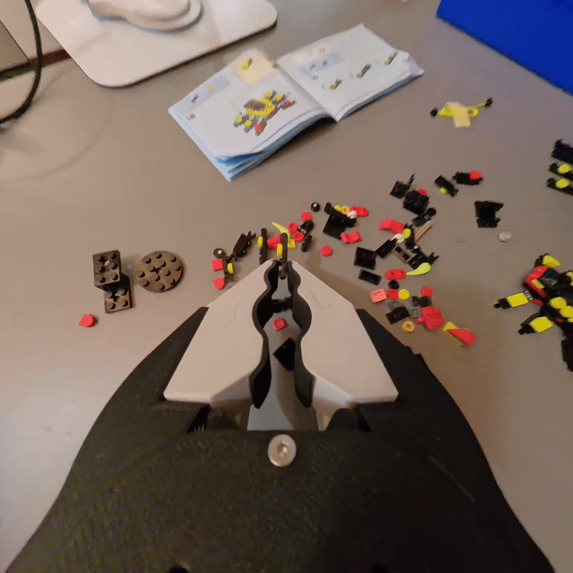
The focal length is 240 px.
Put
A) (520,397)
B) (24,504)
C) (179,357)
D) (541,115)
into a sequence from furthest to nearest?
(541,115) > (520,397) > (24,504) > (179,357)

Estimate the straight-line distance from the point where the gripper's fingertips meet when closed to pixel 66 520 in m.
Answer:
0.129

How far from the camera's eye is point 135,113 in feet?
0.742

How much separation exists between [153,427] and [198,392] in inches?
0.48

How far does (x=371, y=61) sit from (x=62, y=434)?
43.0cm

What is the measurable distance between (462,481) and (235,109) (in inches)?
10.77

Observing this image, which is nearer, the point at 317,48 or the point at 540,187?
the point at 540,187

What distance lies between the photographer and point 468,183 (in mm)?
224

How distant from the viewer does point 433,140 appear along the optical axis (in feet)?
0.791

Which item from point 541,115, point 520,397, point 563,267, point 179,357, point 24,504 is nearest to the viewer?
point 179,357

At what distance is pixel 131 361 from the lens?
0.515ft

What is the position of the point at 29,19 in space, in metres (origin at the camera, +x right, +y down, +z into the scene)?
(-0.275, -0.285, 0.257)

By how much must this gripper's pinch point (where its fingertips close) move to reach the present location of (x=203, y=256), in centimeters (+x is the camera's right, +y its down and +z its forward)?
(-6.3, -0.9, 3.2)

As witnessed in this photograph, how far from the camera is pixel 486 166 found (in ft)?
0.769

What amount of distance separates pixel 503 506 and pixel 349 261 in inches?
6.25

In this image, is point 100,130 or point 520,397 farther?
point 100,130

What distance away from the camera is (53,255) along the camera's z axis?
0.176m

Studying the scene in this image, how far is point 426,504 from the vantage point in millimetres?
43

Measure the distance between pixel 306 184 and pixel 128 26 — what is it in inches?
10.65

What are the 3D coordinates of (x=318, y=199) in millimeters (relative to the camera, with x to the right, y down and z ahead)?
(28, -76, 209)

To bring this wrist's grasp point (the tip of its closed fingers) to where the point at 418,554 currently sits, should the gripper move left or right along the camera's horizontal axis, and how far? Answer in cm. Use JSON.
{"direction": "right", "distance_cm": 2.1}

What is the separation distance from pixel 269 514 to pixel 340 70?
35.5cm

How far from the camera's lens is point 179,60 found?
0.248 metres

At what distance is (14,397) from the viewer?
14.6 cm

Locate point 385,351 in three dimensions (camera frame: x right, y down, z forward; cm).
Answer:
(3.2, 2.1, 7.8)

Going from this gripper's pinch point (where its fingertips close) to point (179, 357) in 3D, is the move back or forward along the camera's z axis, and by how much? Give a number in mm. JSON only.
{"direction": "back", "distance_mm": 77}

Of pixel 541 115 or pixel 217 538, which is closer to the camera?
pixel 217 538
